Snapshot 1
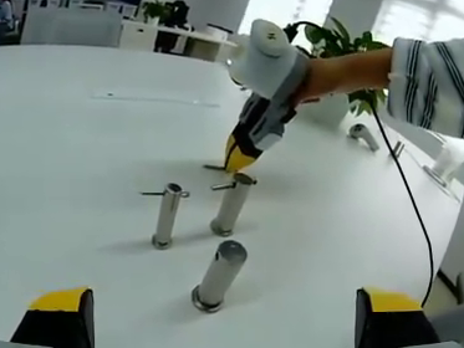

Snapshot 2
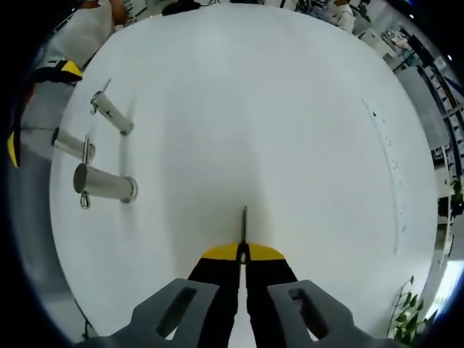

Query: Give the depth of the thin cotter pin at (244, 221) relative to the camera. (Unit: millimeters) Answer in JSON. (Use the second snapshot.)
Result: {"result_mm": 126}
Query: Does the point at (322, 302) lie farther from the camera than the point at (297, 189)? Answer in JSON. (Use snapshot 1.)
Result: {"result": false}
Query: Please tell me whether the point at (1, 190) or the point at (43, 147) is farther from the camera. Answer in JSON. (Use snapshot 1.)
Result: {"result": "point at (43, 147)"}
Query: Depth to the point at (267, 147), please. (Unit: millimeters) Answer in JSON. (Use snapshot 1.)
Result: {"result_mm": 322}
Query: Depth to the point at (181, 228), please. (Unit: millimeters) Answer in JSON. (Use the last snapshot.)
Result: {"result_mm": 119}
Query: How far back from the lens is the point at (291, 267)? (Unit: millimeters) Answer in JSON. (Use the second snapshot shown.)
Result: {"result_mm": 121}
